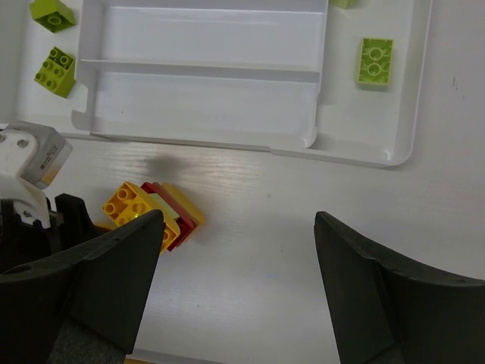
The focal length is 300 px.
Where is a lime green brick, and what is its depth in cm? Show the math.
Pixel: (54, 76)
Opposite edges: (49, 89), (69, 55)
Span in pixels = sqrt((69 - 49)^2 + (89 - 55)^2) = 39 px
Actual span ≈ 4.5 cm
Distance from the camera = focal length * actual span / span in pixels = 300 * 4.5 / 39 = 34.6 cm
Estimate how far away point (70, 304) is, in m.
0.074
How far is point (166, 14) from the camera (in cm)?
34.6
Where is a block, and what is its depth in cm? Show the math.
Pixel: (376, 51)
Opposite edges: (373, 84), (377, 38)
Span in pixels = sqrt((377 - 373)^2 + (84 - 38)^2) = 46 px
Actual span ≈ 4.8 cm
Distance from the camera = focal length * actual span / span in pixels = 300 * 4.8 / 46 = 31.3 cm
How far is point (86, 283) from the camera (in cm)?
8.1
